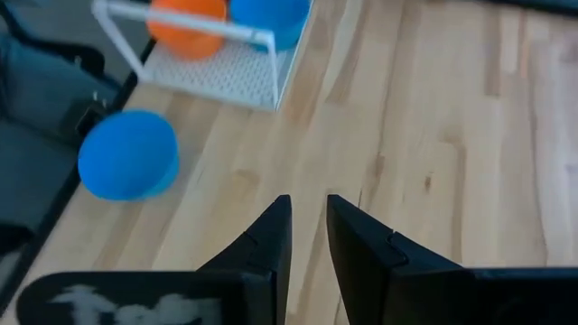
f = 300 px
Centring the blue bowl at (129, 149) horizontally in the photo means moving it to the right.
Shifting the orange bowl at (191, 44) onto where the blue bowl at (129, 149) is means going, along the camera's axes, 0.080 metres left, 0.152 metres down and 0.019 metres back.
